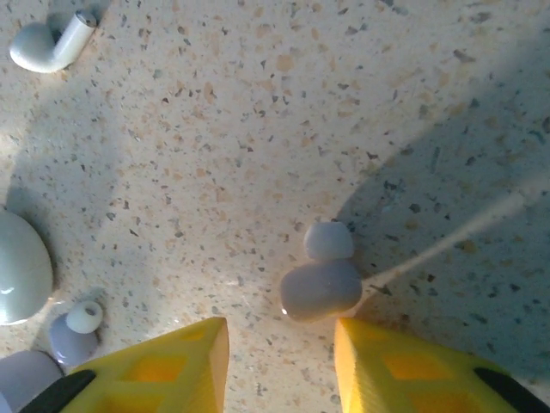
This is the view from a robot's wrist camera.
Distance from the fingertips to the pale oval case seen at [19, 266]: 11 centimetres.
